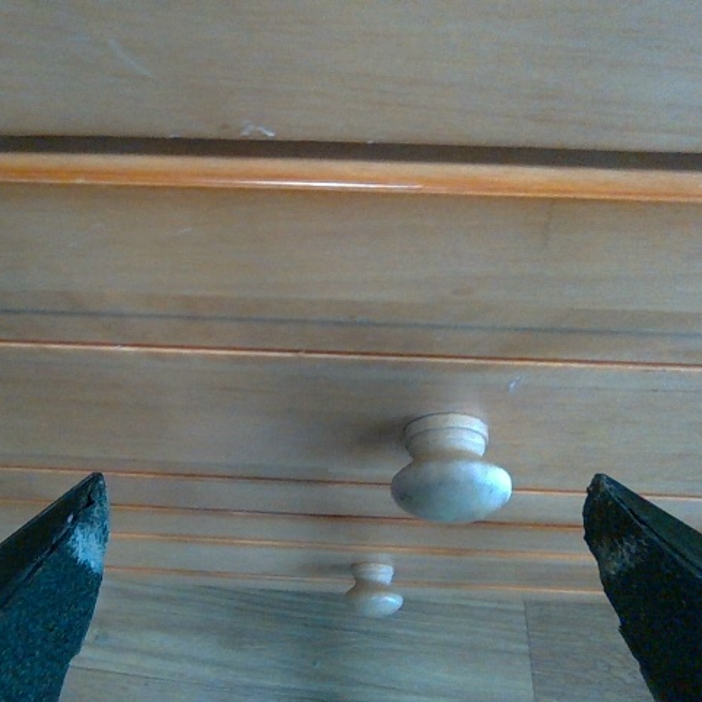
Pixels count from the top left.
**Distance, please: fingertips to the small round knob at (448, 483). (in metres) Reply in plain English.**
The separation between the fingertips and the small round knob at (448, 483) measures 0.028 m.

